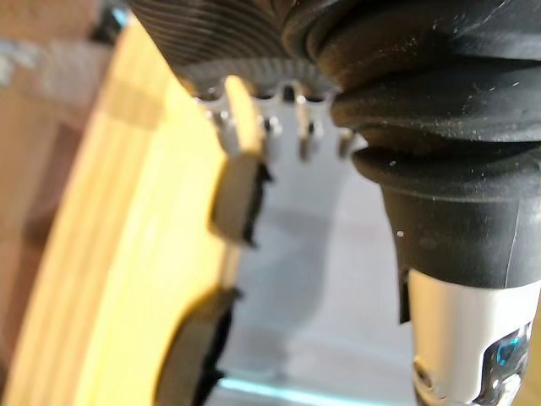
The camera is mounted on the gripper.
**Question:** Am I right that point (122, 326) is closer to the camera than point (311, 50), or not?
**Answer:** No.

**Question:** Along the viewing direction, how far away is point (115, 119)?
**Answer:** Around 6.9 inches.

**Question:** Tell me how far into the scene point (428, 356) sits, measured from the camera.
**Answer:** Around 2.5 inches.

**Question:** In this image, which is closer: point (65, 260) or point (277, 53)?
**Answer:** Point (277, 53).

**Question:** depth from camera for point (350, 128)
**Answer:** Around 2.8 inches.

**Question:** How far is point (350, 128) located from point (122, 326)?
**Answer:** Around 7.6 inches.

